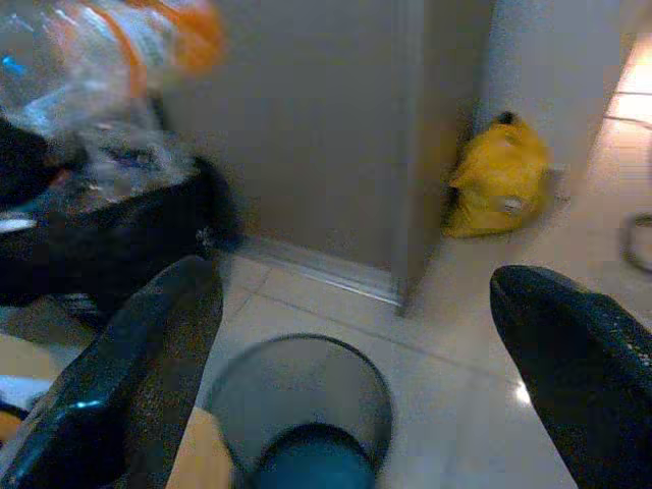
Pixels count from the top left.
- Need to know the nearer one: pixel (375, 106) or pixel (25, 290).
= pixel (375, 106)
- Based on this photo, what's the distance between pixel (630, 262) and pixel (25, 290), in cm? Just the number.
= 144.1
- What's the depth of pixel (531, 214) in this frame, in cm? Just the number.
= 106.4
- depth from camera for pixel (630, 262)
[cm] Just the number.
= 96.1
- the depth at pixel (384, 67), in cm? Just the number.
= 63.3
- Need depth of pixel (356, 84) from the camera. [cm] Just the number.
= 67.4
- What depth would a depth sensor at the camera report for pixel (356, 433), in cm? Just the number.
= 70.3
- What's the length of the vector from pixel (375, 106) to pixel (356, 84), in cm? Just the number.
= 4.8
